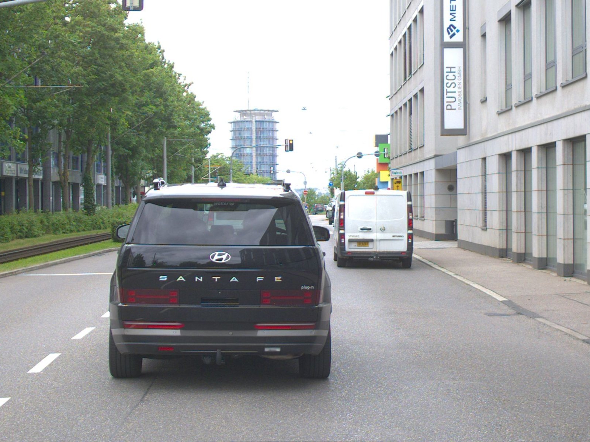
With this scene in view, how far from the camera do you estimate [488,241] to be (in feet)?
124

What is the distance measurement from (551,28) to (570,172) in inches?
159

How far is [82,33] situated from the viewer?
5837 cm

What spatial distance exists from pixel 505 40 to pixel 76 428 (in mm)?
27267

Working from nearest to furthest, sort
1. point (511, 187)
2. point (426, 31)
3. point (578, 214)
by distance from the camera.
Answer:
point (578, 214)
point (511, 187)
point (426, 31)

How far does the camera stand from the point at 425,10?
2254 inches

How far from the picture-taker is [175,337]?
9.60m

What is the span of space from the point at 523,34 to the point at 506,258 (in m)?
6.24

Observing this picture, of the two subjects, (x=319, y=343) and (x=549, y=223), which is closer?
(x=319, y=343)

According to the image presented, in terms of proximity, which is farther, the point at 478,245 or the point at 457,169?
the point at 457,169

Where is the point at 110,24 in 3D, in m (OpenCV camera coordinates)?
(-9.73, -10.29, 66.50)

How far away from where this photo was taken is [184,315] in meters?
9.63

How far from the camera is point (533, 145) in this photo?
3008cm

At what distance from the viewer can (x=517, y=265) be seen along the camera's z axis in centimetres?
3069

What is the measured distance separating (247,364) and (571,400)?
2.82 metres

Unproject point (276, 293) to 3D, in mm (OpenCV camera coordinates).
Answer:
(-146, 551, 9643)

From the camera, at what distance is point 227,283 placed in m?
9.56

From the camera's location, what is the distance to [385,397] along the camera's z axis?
10288 millimetres

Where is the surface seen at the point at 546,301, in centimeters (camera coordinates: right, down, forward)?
(414, 132, 2076)

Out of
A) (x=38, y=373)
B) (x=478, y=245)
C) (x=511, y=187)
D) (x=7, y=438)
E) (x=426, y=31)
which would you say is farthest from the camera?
(x=426, y=31)

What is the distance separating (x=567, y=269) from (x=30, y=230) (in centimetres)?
2967

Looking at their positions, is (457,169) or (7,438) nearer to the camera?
(7,438)

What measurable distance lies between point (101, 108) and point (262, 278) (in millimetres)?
56380
